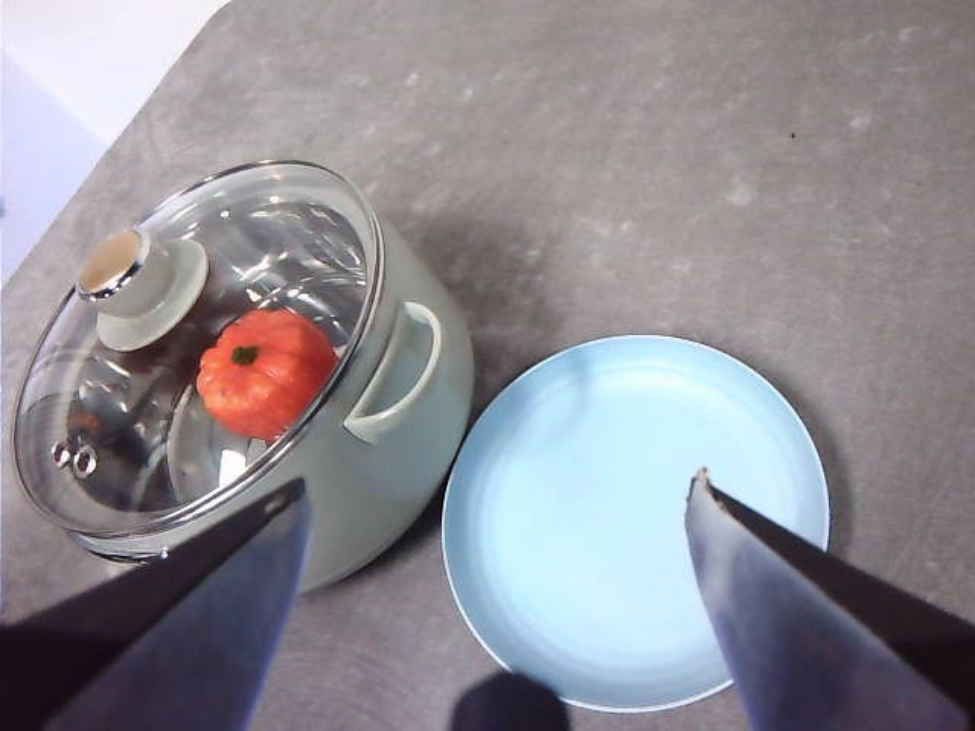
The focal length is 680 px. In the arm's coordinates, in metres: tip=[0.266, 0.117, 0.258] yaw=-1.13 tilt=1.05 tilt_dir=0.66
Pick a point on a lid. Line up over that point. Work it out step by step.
Lid: at (124, 453)
Spot straight below the gripper: (666, 709)
Offset right in the picture ≈ -0.288 m
Offset up in the picture ≈ 0.139 m
Picture right, in the arm's axes = (cos(yaw), sin(yaw)) = (cos(-1.13), sin(-1.13)) = (0.427, -0.904)
Picture up, in the arm's axes = (-sin(yaw), cos(yaw)) = (0.904, 0.427)
Move = offset right × picture right + offset up × picture up = -0.288 × (0.427, -0.904) + 0.139 × (0.904, 0.427) = (0.003, 0.320) m
New position = tip + move = (0.266, 0.117) + (0.003, 0.320) = (0.269, 0.437) m
Distance to move = √(0.003² + 0.320²) = 0.320 m
Already lined up (within 0.02 m)? 0.320 ≥ 0.02, so no
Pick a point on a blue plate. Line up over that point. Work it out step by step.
Blue plate: at (567, 556)
Spot straight below the gripper: (666, 709)
Offset right in the picture ≈ -0.045 m
Offset up in the picture ≈ 0.080 m
Picture right, in the arm's axes = (cos(yaw), sin(yaw)) = (cos(-1.13), sin(-1.13)) = (0.427, -0.904)
Picture up, in the arm's axes = (-sin(yaw), cos(yaw)) = (0.904, 0.427)
Move = offset right × picture right + offset up × picture up = -0.045 × (0.427, -0.904) + 0.080 × (0.904, 0.427) = (0.053, 0.075) m
New position = tip + move = (0.266, 0.117) + (0.053, 0.075) = (0.319, 0.192) m
Distance to move = √(0.053² + 0.075²) = 0.092 m
Already lined up (within 0.02 m)? 0.092 ≥ 0.02, so no
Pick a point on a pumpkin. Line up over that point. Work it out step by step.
Pumpkin: at (268, 364)
Spot straight below the gripper: (666, 709)
Offset right in the picture ≈ -0.187 m
Offset up in the picture ≈ 0.170 m
Picture right, in the arm's axes = (cos(yaw), sin(yaw)) = (cos(-1.13), sin(-1.13)) = (0.427, -0.904)
Picture up, in the arm's axes = (-sin(yaw), cos(yaw)) = (0.904, 0.427)
Move = offset right × picture right + offset up × picture up = -0.187 × (0.427, -0.904) + 0.170 × (0.904, 0.427) = (0.074, 0.242) m
New position = tip + move = (0.266, 0.117) + (0.074, 0.242) = (0.340, 0.359) m
Distance to move = √(0.074² + 0.242²) = 0.253 m
Already lined up (within 0.02 m)? 0.253 ≥ 0.02, so no
